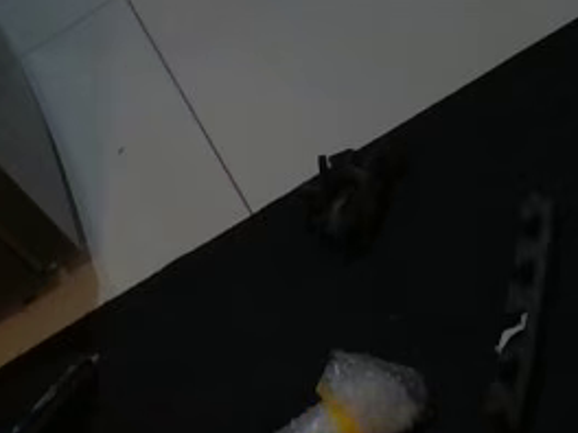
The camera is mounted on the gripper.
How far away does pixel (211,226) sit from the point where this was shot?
Approximately 82.9 cm.

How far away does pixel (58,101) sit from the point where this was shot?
Approximately 101.8 cm.

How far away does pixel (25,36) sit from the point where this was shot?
Approximately 111.4 cm.

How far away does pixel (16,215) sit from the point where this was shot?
Approximately 77.5 cm.

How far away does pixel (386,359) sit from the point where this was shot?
Approximately 66.6 cm.

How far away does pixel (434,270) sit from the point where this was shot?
Approximately 69.7 cm.

